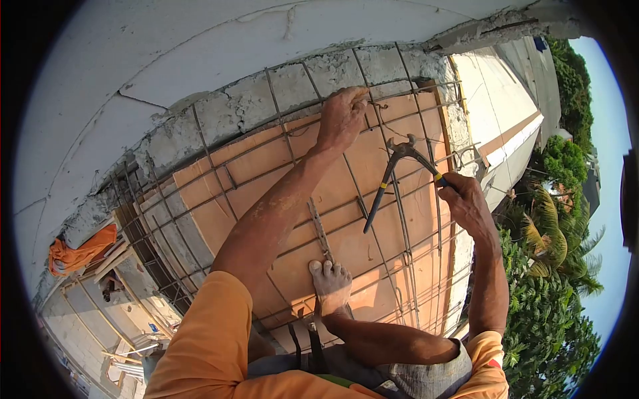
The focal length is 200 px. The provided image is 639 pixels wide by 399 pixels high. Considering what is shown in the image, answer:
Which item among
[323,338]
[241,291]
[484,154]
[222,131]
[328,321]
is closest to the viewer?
[241,291]

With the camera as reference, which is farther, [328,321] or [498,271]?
[328,321]

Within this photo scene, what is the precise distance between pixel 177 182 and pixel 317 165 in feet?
1.00

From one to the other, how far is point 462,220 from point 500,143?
5.91m

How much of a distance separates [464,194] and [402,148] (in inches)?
5.01

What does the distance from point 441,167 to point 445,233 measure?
218 millimetres

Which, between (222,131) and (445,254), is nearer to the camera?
(222,131)

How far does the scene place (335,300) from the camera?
0.45 meters

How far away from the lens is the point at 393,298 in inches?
22.69

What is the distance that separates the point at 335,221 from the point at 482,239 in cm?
30.2

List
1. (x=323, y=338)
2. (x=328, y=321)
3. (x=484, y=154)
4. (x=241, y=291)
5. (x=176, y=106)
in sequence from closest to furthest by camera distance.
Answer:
(x=241, y=291), (x=176, y=106), (x=328, y=321), (x=323, y=338), (x=484, y=154)

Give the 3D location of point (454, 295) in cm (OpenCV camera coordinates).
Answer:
(54.5, 40.4, 66.8)

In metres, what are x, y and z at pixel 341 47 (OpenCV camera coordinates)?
(0.032, -0.309, 0.329)

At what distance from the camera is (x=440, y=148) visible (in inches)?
18.30

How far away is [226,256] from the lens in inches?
9.26

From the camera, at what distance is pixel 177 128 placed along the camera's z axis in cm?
31.6

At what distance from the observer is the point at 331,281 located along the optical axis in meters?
0.46

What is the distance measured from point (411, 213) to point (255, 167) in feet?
1.28

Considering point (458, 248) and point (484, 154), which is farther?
point (484, 154)

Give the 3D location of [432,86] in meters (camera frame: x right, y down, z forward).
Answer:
(0.269, -0.289, 0.406)

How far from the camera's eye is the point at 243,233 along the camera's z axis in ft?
0.80

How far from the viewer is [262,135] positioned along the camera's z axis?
1.187ft

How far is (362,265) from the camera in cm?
51.2
